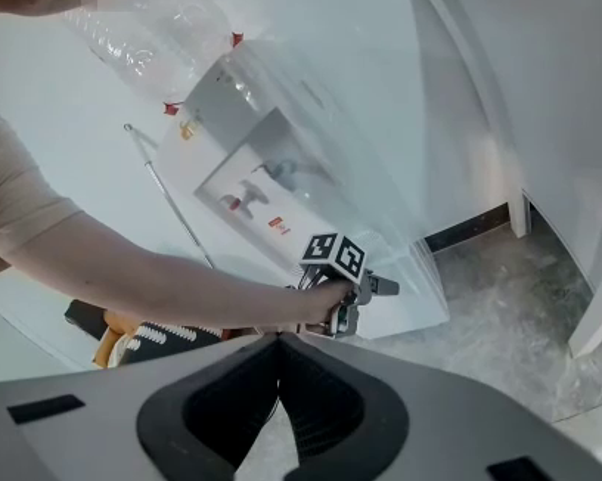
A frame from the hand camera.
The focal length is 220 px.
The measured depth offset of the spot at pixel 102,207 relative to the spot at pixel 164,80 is 65.5 cm.
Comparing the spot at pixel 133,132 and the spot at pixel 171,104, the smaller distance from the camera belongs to the spot at pixel 171,104.
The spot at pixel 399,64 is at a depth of 40.2 cm.
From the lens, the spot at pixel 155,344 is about 78.9 cm away.
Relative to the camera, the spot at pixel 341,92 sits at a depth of 47.2 cm.
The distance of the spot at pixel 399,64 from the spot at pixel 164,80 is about 50.4 cm.
